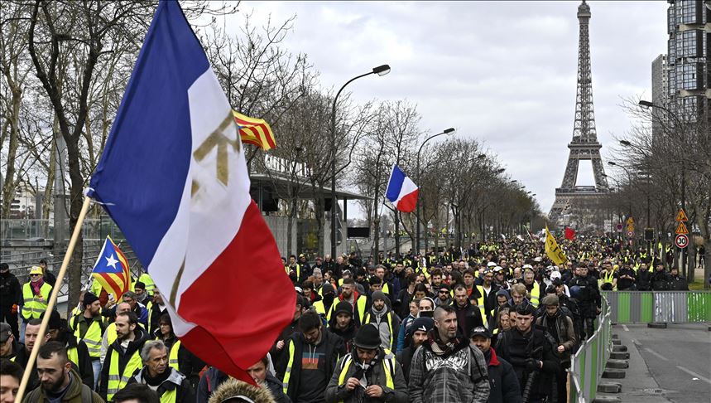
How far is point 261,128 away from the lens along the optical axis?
1354 cm

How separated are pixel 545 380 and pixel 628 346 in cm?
1311

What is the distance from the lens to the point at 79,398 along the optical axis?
227 inches

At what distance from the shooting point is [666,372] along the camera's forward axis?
17.5 meters

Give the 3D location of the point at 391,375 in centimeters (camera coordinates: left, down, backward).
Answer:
(-27, 127, -707)

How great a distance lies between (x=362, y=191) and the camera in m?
67.6

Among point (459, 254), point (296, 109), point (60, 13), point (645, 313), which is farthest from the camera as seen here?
point (459, 254)

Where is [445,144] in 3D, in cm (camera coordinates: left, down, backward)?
(-553, -347, -5903)

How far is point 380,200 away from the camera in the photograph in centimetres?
5719

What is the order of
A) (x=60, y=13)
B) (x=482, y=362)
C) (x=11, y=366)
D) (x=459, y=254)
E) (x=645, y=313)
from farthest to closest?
1. (x=459, y=254)
2. (x=645, y=313)
3. (x=60, y=13)
4. (x=482, y=362)
5. (x=11, y=366)

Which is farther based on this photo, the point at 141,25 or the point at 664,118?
the point at 664,118

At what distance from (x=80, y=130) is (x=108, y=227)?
17.3m

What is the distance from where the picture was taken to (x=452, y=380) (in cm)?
677

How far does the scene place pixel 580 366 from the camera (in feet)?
37.0

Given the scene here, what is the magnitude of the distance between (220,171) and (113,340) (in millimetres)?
4758

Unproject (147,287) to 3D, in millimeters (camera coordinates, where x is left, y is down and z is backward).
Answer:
(3720, 1534, -17250)

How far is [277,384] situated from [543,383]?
3.82 m

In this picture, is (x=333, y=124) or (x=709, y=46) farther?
(x=709, y=46)

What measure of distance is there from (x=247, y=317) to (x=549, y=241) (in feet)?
73.9

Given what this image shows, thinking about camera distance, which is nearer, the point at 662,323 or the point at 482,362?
the point at 482,362

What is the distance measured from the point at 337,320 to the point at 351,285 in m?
2.89

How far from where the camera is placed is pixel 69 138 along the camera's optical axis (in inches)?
565

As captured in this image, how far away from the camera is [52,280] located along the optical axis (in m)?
17.1
